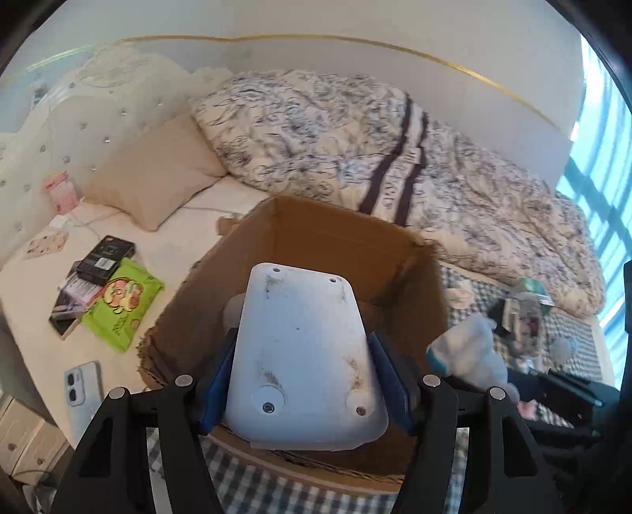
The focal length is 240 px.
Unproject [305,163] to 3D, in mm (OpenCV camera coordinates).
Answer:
(-3, -265, 557)

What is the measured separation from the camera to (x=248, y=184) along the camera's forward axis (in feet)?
2.087

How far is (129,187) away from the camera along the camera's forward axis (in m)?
0.460

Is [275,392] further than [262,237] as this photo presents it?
No

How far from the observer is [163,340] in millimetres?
152

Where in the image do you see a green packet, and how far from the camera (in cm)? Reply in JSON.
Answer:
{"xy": [122, 304], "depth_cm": 28.4}

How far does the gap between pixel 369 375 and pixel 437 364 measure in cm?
6.0

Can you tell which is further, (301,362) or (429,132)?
(429,132)

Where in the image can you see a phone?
[80, 383]

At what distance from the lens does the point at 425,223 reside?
1.623 feet

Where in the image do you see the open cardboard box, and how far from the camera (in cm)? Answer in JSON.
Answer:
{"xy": [339, 233], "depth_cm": 30.9}

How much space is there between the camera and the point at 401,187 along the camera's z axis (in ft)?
1.828

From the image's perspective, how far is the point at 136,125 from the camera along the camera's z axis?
2.086 feet

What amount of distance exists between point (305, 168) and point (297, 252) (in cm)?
29.6

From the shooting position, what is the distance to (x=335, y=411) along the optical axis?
2.98 inches

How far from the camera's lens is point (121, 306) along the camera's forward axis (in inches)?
11.10

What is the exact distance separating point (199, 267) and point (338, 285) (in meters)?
0.123

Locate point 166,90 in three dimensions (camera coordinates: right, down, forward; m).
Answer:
(-0.598, -0.769, 0.693)

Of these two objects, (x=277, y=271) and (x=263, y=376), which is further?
(x=277, y=271)

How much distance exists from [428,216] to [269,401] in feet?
1.797

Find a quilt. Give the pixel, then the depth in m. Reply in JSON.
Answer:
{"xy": [355, 138], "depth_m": 0.649}
